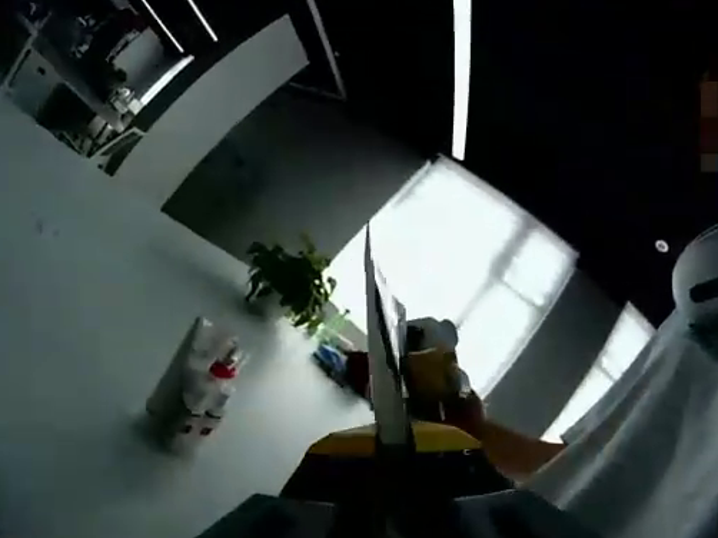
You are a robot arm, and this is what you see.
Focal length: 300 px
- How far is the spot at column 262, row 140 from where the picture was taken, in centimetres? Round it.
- About 336cm.
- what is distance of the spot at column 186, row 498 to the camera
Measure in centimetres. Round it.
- About 22cm.
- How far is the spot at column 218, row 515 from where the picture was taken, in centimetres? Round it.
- About 23cm.
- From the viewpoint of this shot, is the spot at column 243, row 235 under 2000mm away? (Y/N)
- N.
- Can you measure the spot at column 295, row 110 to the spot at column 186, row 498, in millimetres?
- About 4026mm.
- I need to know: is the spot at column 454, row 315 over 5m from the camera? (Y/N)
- N.
